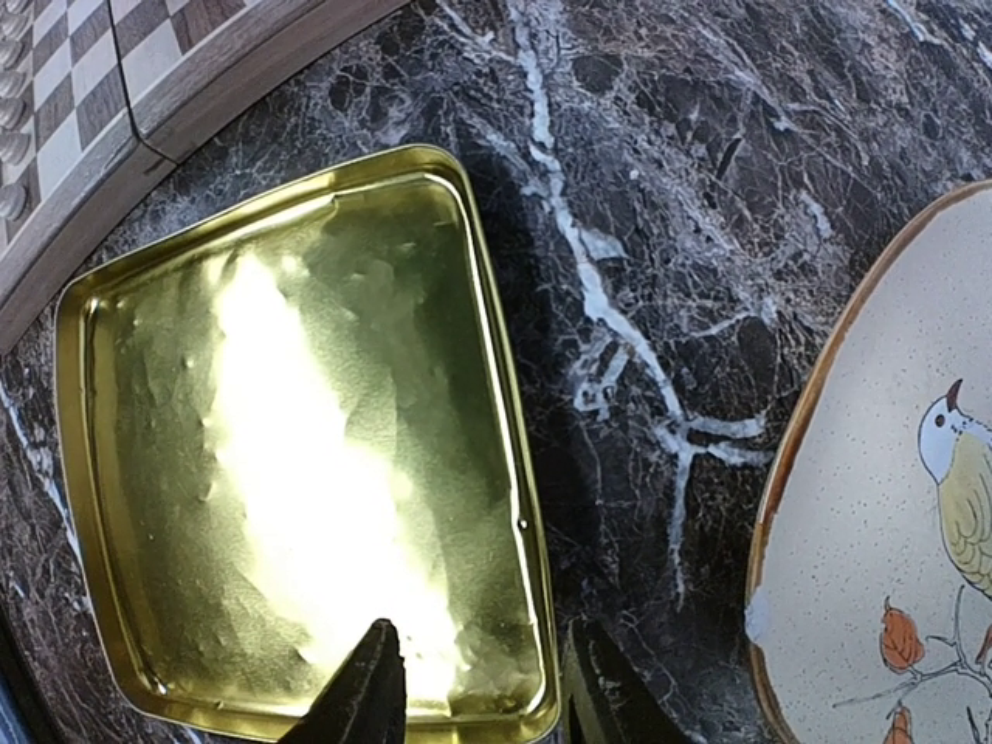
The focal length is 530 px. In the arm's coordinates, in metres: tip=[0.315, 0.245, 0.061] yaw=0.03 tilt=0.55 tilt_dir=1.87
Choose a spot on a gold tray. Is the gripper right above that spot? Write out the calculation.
Gold tray: at (290, 425)
Where the gripper would land: (512, 575)
Error right in the image ≈ -0.068 m
Error up in the image ≈ 0.042 m
Image right, in the arm's axes = (cos(yaw), sin(yaw)) = (cos(0.03), sin(0.03)) = (1.000, 0.030)
Image up, in the arm's axes = (-sin(yaw), cos(yaw)) = (-0.030, 1.000)
Move = error right × image right + error up × image up = -0.068 × (1.000, 0.030) + 0.042 × (-0.030, 1.000) = (-0.069, 0.040) m
Goal = tip + move = (0.315, 0.245) + (-0.069, 0.040) = (0.246, 0.285) m
Distance to move = √((-0.069)² + 0.040²) = 0.080 m
Lined up (within 0.02 m)? 0.080 ≥ 0.02, so no
